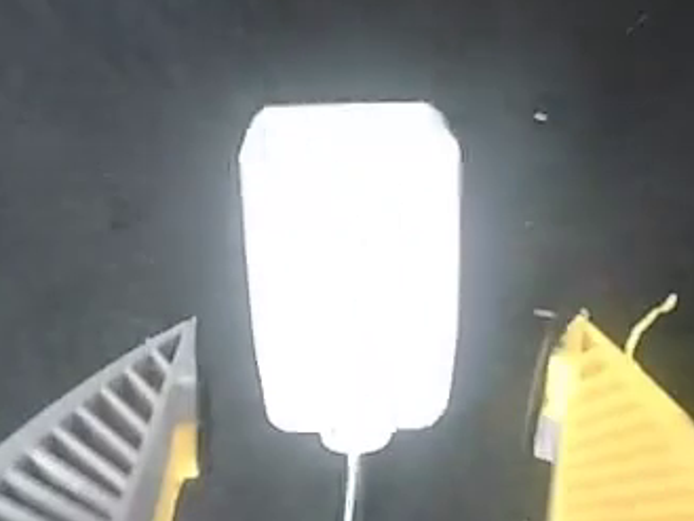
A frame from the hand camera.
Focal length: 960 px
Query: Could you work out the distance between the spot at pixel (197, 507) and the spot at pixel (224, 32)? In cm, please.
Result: around 9.1 centimeters
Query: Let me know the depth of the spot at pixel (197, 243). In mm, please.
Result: around 161 millimeters
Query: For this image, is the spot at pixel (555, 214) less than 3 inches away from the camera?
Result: no
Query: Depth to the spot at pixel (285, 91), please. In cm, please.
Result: around 15.0 centimeters
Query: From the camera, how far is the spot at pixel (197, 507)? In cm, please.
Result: around 18.4 centimeters
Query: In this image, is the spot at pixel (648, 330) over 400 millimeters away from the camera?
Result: no
